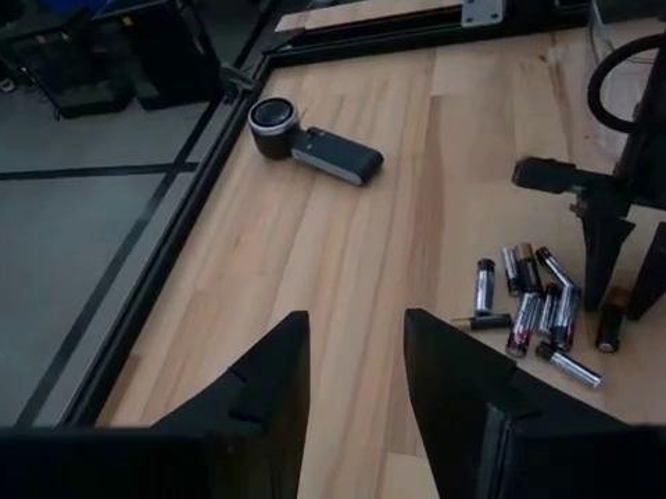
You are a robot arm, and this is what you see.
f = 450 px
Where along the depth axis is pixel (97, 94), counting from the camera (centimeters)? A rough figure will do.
It's about 255 cm away.
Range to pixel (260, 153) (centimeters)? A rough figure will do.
55 cm from the camera.
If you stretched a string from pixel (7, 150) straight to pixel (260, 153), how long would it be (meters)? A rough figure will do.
Looks like 2.85 m.
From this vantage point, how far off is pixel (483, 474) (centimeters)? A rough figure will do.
7 cm, roughly.
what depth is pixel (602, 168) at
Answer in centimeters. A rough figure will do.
About 42 cm from the camera.
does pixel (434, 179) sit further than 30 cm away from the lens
yes
